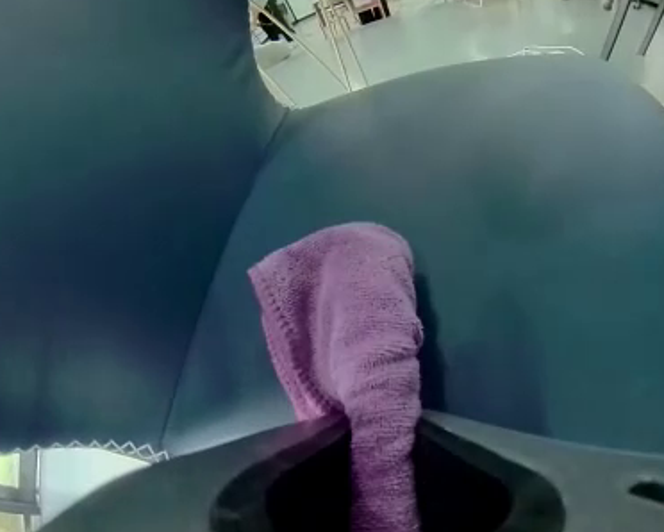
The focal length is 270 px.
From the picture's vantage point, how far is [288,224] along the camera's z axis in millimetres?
201

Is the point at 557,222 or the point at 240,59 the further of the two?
the point at 240,59

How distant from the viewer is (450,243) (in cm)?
14.1

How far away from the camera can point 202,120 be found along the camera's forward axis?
204 millimetres

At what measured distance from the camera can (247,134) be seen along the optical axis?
9.85 inches

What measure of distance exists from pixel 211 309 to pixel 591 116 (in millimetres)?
319

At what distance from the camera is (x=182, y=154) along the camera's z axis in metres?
0.189

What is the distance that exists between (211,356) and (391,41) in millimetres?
2065

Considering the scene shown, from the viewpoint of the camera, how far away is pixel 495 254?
126mm

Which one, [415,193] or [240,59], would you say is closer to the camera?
[415,193]

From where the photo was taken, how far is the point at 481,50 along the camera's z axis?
1.010 m

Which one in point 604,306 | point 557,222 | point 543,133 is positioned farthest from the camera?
point 543,133

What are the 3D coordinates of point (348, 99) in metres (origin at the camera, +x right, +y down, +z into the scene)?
(0.014, -0.181, 0.269)

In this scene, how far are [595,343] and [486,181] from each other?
112 mm

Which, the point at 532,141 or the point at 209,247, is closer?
the point at 532,141

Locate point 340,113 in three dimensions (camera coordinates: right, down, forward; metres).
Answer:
(0.005, -0.157, 0.259)

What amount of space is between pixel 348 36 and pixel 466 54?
4.420 feet

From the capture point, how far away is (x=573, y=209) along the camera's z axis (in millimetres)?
115

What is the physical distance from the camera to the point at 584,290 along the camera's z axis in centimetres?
9.6

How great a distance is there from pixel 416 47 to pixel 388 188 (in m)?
1.705

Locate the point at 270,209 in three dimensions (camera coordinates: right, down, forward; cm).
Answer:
(-5.0, -4.6, 21.9)

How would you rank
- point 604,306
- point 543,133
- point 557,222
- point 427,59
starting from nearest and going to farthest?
point 604,306
point 557,222
point 543,133
point 427,59

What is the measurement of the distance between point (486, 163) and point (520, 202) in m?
0.039
